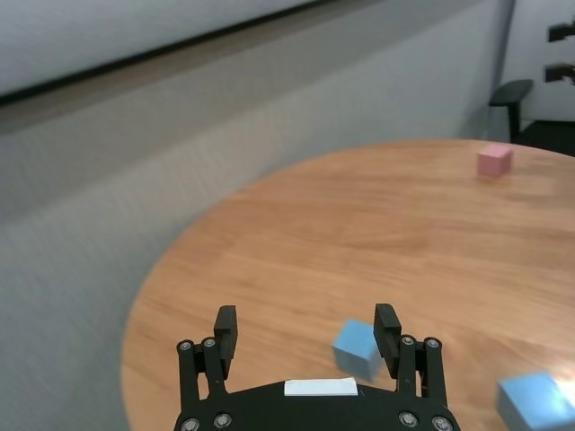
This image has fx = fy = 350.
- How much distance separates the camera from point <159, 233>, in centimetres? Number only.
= 54.6
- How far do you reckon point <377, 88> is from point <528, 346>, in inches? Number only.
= 27.3
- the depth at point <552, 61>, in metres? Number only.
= 1.120
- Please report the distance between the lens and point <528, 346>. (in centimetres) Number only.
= 26.4
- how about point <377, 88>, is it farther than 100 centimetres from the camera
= nope
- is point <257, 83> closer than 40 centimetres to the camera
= nope
